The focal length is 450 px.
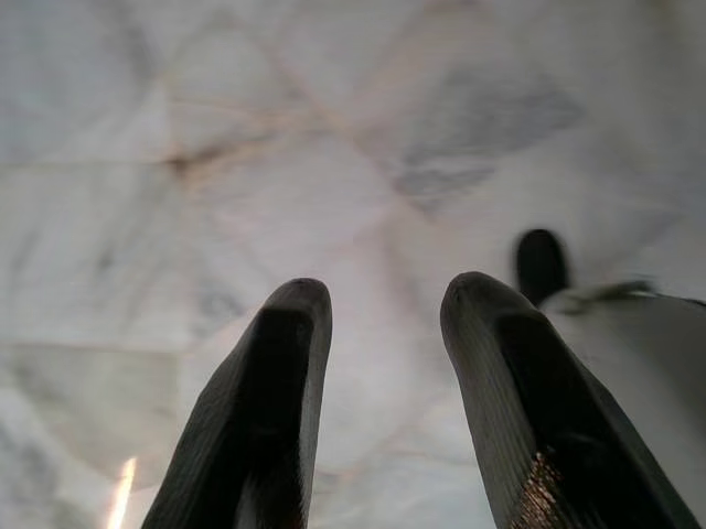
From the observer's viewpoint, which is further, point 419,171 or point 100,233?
point 100,233

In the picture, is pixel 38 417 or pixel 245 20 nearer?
pixel 245 20

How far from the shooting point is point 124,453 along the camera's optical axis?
2.673ft

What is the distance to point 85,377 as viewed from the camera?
82.2 cm

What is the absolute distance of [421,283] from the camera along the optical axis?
25.52 inches

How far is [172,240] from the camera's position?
2.513 feet

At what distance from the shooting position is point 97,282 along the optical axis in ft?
2.642

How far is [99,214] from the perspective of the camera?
2.628ft

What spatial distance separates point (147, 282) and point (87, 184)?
0.216m

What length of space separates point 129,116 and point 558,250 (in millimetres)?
738

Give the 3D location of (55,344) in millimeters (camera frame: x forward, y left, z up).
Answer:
(835, 562, -149)

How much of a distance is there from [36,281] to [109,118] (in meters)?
0.337

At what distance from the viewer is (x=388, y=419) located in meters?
0.674

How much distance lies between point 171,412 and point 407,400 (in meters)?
0.421

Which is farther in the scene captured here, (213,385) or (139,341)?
(139,341)

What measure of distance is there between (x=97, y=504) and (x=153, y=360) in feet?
1.028

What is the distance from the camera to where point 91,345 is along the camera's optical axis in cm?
81.5

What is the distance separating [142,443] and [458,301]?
34.39 inches

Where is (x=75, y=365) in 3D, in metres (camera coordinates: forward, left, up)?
(0.826, 0.519, -0.186)

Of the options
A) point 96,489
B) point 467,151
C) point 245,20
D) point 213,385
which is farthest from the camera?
point 96,489

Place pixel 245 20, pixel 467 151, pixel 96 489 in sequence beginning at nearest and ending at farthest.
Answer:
pixel 467 151 → pixel 245 20 → pixel 96 489

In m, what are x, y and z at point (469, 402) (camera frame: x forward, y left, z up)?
(0.084, -0.021, -0.026)

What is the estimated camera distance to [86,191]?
2.647 ft
